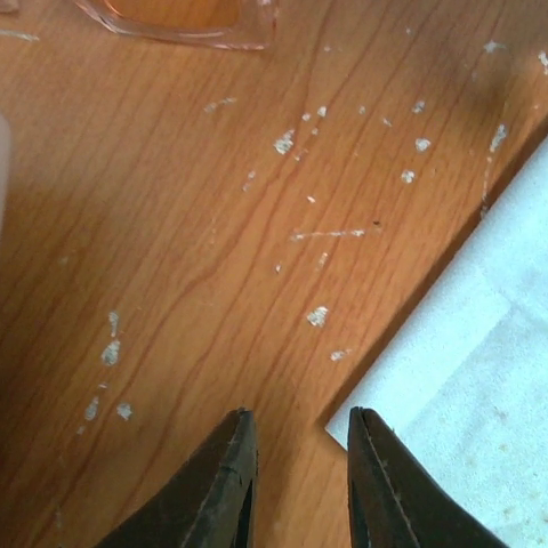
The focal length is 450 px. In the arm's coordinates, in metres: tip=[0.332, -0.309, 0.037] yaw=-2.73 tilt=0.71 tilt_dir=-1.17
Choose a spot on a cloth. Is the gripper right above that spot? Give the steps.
Cloth: at (518, 383)
Going straight down, the gripper lands at: (301, 431)
Offset right in the image ≈ 0.060 m
Offset up in the image ≈ 0.013 m
Image right, in the arm's axes = (cos(yaw), sin(yaw)) = (cos(-2.73), sin(-2.73)) = (-0.916, -0.400)
Image up, in the arm's axes = (-sin(yaw), cos(yaw)) = (0.400, -0.916)
Move = offset right · image right + offset up · image up = 0.060 · (-0.916, -0.400) + 0.013 · (0.400, -0.916) = (-0.050, -0.036) m
New position = tip + move = (0.332, -0.309) + (-0.050, -0.036) = (0.282, -0.345) m
Distance to move = √((-0.050)² + (-0.036)²) = 0.062 m
Lined up (within 0.02 m)? 0.062 ≥ 0.02, so no
